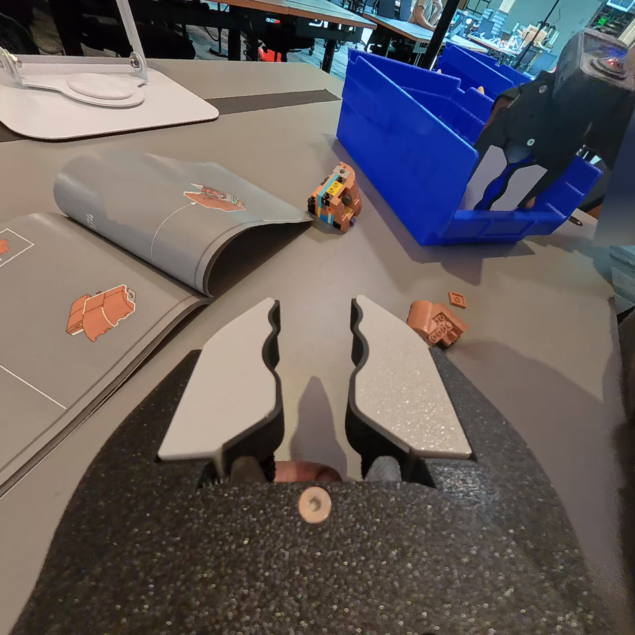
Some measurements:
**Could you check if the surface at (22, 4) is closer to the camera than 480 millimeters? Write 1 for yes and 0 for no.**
0

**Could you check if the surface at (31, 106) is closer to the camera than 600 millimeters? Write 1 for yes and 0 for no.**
1

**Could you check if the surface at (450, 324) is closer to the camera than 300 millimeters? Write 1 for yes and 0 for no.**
1

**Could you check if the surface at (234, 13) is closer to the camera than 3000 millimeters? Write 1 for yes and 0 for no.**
1

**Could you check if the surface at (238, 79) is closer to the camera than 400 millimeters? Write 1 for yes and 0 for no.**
0

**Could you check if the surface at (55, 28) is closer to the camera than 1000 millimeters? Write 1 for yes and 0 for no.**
0

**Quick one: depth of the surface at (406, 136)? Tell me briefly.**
302 millimeters, roughly.

